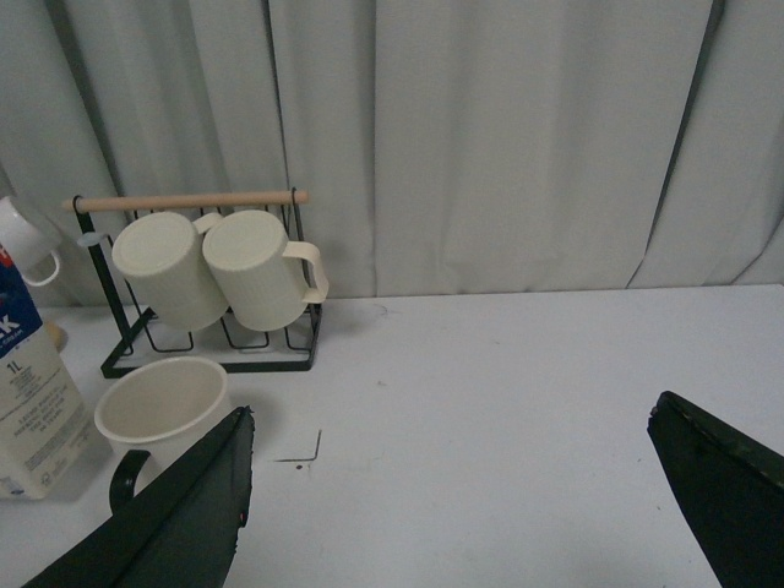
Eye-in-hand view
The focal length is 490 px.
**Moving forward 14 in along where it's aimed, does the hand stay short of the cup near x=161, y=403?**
No

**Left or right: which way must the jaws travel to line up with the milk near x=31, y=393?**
Left

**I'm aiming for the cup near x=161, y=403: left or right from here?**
Left

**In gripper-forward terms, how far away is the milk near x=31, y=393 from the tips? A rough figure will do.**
Roughly 0.18 m

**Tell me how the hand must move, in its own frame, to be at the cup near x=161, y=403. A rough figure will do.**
Left: 0.20 m; down: 0.21 m; forward: 0.23 m

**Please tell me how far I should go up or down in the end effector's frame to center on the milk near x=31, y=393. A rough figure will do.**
Down: 0.15 m

